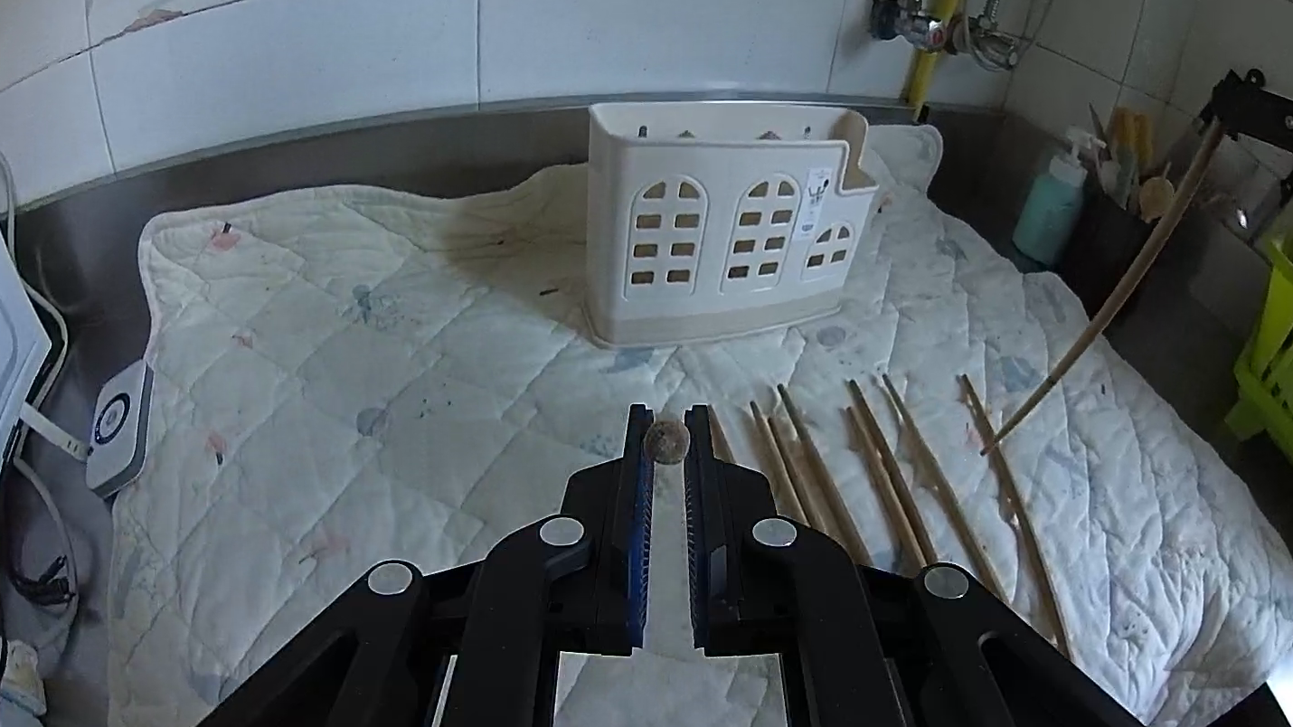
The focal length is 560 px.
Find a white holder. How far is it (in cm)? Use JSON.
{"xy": [723, 216], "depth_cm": 31.9}
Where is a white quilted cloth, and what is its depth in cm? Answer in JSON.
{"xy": [377, 372], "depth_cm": 30.7}
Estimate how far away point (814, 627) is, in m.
0.057
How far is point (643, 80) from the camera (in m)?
0.440
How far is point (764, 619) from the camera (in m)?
0.064
